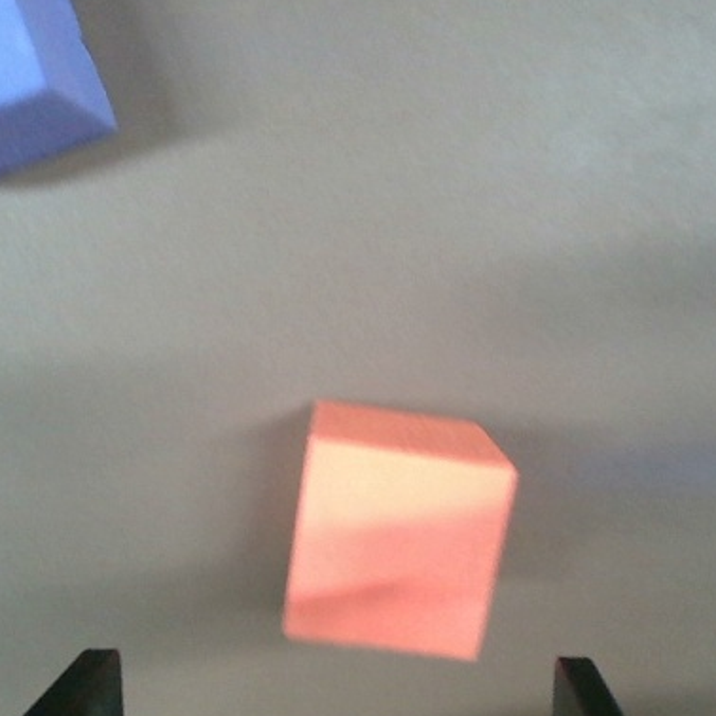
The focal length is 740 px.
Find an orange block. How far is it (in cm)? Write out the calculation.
Position in the image: (400, 554)
Edge pixels: (296, 518), (503, 546)
Span in the image = sqrt((503 - 296)^2 + (546 - 518)^2) = 209 px
Physical span: about 6.0 cm
Distance = focal length * physical span / span in the image = 740 * 6.0 / 209 = 21.2 cm
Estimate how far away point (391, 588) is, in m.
0.21
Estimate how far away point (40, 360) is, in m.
0.25
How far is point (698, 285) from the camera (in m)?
0.26
